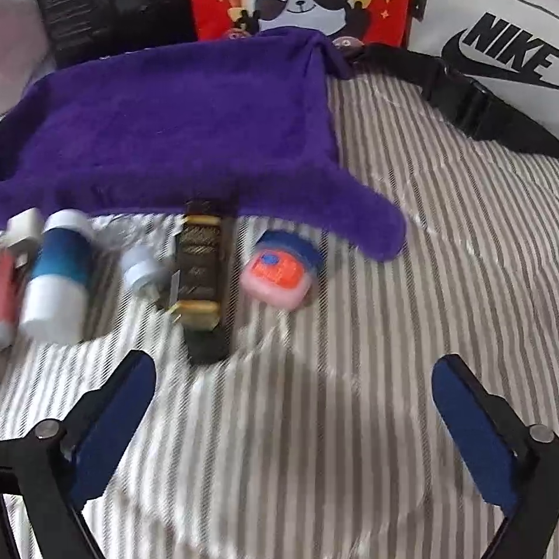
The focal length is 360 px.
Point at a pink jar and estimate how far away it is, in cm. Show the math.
Location: (280, 271)
Edges: (265, 302), (298, 236)
Span in the image = sqrt((298 - 265)**2 + (302 - 236)**2) = 74 px
Real span ~ 3.8 cm
Distance from the camera = focal length * real span / span in the image = 360 * 3.8 / 74 = 18.5 cm
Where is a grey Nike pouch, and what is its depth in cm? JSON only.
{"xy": [556, 26], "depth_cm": 19.4}
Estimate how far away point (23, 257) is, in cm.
18.6
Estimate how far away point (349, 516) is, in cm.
12.1
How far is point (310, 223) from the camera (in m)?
0.210
